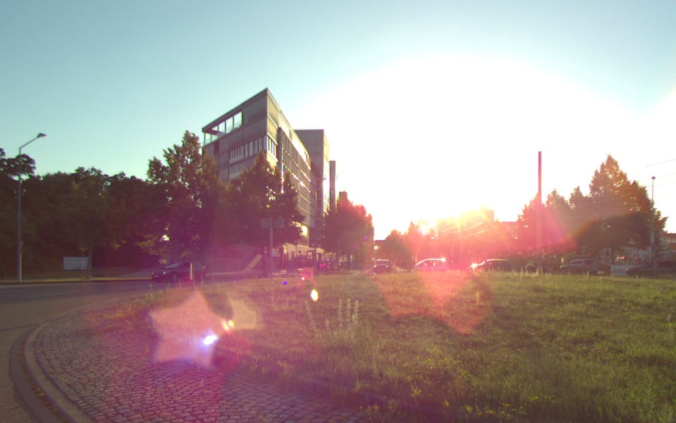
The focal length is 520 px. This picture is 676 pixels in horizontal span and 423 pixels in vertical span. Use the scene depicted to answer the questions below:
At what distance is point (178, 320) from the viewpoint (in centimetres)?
1000

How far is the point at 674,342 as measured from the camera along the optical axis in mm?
6857

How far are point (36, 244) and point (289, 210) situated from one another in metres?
31.6

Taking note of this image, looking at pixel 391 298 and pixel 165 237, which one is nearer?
pixel 391 298

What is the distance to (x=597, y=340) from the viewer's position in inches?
277

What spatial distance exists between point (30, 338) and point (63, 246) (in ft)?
237

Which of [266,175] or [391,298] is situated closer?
[391,298]

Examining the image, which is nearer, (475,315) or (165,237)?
(475,315)

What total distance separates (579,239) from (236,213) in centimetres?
5379

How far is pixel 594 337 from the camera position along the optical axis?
7.16 meters

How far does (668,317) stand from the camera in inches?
370

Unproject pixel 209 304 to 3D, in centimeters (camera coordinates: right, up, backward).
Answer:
(-334, -234, -1356)

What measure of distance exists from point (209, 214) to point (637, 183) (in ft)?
176

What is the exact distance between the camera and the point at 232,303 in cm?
1367

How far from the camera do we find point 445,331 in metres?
8.18

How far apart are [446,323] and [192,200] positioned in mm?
42009

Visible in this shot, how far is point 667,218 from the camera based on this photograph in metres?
67.3

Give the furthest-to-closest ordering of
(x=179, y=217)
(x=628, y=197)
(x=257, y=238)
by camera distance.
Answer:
1. (x=628, y=197)
2. (x=257, y=238)
3. (x=179, y=217)

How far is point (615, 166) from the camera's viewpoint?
6916 centimetres

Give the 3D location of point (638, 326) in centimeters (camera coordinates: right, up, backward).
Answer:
(483, -180, -834)

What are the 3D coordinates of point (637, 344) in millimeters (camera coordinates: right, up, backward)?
(3777, -1632, -6537)

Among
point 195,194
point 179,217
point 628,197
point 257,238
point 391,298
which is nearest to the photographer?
point 391,298

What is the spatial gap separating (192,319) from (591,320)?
290 inches
